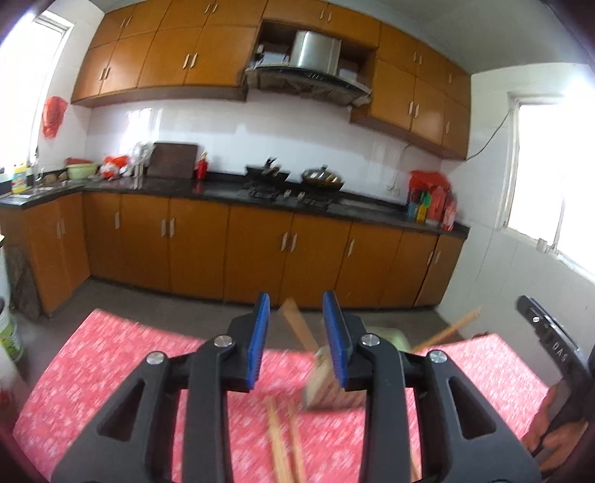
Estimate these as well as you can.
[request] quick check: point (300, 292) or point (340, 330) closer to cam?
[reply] point (340, 330)
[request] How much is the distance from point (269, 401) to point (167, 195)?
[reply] approx. 124.3 cm
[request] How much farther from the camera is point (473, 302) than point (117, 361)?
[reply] approx. 117.9 cm
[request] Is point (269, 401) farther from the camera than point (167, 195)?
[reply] no
